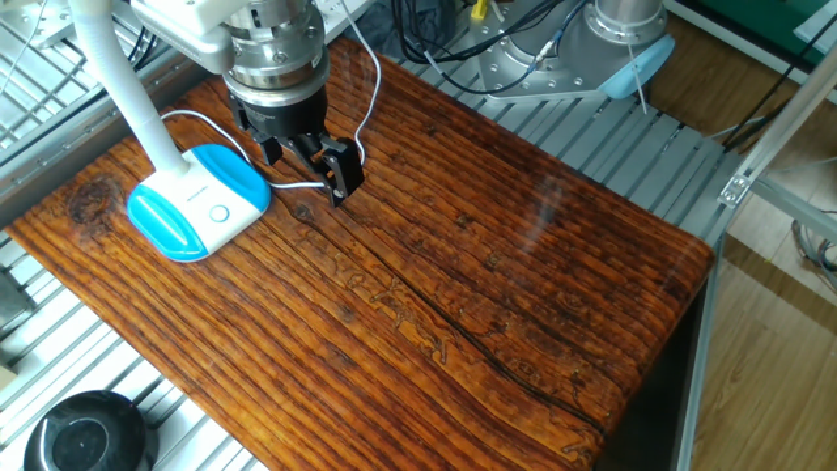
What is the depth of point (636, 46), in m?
0.83
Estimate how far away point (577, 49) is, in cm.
89.6
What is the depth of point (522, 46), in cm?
98.9
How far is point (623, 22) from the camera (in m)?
0.81
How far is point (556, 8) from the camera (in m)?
0.90
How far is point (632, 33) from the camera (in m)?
0.82
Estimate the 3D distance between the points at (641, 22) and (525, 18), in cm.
20.2
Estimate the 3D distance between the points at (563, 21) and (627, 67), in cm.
12.3
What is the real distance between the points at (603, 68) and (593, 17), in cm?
7.5
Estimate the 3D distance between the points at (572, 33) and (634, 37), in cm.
10.3
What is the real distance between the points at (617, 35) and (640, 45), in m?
0.03
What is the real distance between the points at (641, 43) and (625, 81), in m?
0.06
